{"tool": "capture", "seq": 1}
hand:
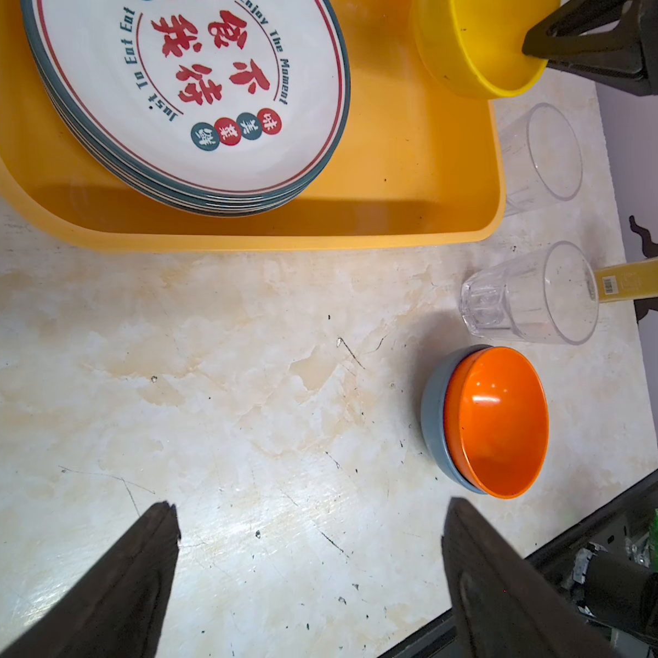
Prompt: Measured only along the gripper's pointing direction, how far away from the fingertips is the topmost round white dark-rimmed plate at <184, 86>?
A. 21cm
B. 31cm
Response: A.

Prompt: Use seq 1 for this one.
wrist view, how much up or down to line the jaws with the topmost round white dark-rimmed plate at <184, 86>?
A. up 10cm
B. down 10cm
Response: A.

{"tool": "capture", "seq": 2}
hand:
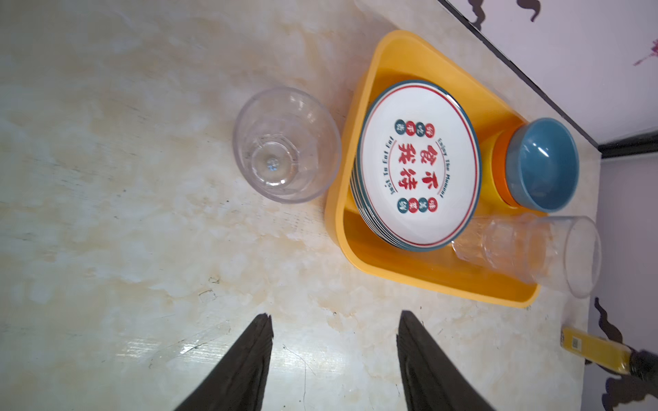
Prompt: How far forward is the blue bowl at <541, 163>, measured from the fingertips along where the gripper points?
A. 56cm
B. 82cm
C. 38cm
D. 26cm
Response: D.

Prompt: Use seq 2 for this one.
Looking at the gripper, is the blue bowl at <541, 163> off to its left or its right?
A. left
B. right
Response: B.

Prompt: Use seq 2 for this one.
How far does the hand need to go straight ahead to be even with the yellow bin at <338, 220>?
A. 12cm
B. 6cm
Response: A.

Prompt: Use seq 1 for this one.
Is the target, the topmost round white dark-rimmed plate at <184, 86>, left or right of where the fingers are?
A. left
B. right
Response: A.

